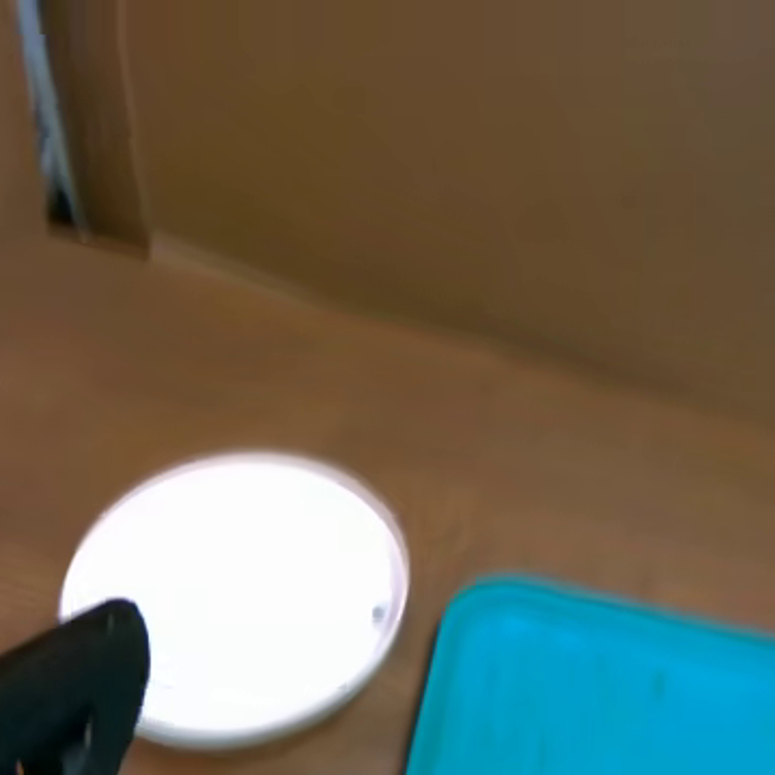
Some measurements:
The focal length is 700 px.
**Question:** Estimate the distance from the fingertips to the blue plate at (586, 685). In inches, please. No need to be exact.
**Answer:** 14 in

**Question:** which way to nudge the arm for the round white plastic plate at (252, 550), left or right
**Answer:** Left

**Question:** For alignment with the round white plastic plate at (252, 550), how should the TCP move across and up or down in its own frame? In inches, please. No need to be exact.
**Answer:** 6 in left; 8 in down

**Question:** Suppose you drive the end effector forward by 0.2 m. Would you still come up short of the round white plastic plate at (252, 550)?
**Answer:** Yes

